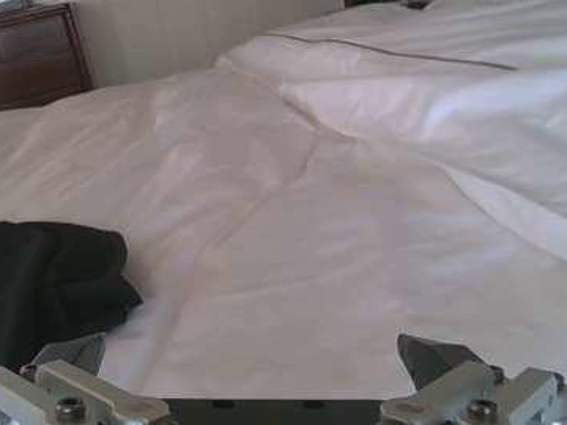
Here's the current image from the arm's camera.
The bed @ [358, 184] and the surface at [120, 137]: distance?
549 millimeters.
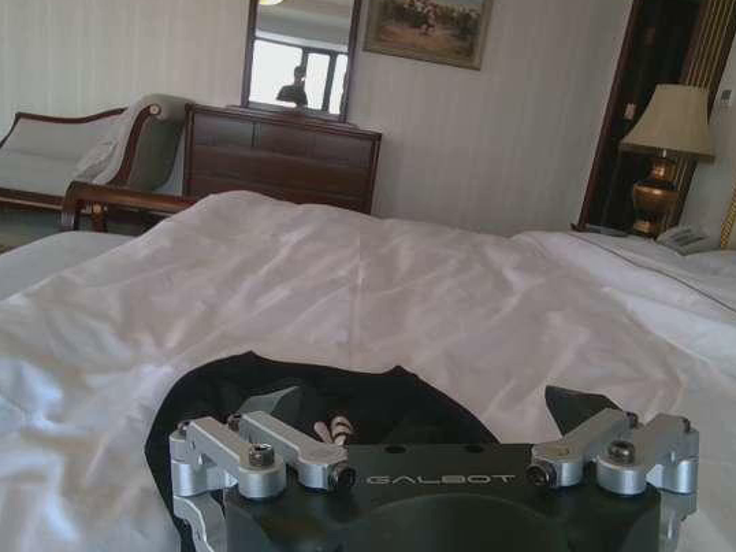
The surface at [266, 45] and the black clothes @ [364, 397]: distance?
3337 millimeters.
